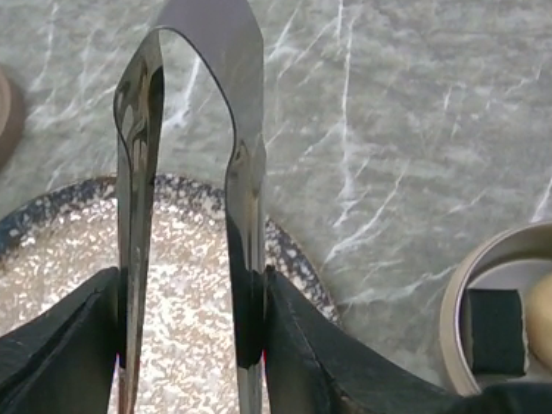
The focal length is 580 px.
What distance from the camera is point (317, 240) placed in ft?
1.180

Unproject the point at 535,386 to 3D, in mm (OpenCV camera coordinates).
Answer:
(15, 10, 35)

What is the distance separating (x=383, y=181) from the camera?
37.0 centimetres

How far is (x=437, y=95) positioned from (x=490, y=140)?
0.045 m

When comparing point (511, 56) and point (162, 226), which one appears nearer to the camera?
point (162, 226)

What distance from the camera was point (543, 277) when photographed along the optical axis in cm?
31.1

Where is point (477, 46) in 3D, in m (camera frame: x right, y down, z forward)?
(0.132, -0.106, 0.400)

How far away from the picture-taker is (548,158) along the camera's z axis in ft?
1.199

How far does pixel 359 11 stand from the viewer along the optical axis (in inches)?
16.58

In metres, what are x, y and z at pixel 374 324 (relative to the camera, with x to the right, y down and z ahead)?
(0.055, 0.067, 0.337)

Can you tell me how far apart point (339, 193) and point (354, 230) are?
26 mm

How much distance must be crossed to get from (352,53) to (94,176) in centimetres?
19.7

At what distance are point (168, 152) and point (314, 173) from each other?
0.100 metres

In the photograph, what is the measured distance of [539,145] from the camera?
369 millimetres

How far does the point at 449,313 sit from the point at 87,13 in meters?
0.350

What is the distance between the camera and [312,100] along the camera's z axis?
0.397 meters

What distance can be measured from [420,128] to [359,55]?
0.069 meters

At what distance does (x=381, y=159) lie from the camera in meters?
0.376

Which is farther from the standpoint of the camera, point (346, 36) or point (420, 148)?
point (346, 36)

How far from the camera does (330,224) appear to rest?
0.363 metres

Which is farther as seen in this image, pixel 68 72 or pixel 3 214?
pixel 68 72

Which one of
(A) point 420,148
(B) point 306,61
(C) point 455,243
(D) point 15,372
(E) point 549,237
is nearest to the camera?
(D) point 15,372

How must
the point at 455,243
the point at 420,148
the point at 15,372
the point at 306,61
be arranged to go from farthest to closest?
the point at 306,61 → the point at 420,148 → the point at 455,243 → the point at 15,372
